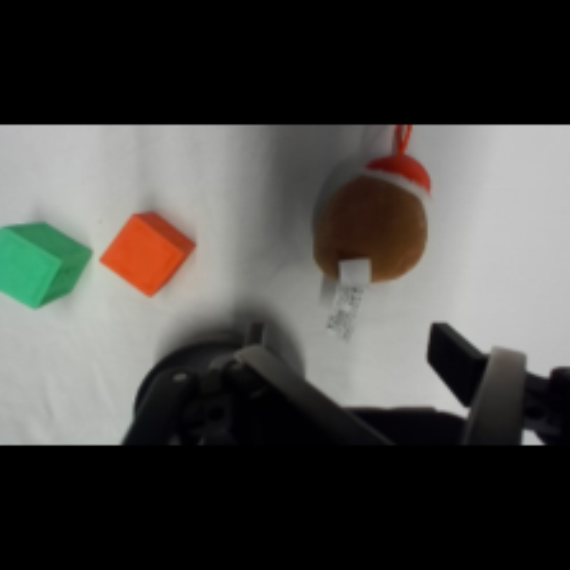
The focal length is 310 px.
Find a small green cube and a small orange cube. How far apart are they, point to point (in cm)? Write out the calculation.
Small green cube: at (41, 263), depth ≈ 27.5 cm
Small orange cube: at (146, 253), depth ≈ 27.7 cm
Difference across the image ≈ 9.3 cm
Depth difference = 27.7 − 27.5 = 0.2 cm
Straight-line distance = √(difference across the image² + depth difference²) = √(9.3² + 0.2²) = 9.3 cm
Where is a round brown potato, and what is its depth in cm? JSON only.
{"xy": [372, 230], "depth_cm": 25.6}
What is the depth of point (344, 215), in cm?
26.1
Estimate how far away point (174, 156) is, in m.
0.304
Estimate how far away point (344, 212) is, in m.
0.261
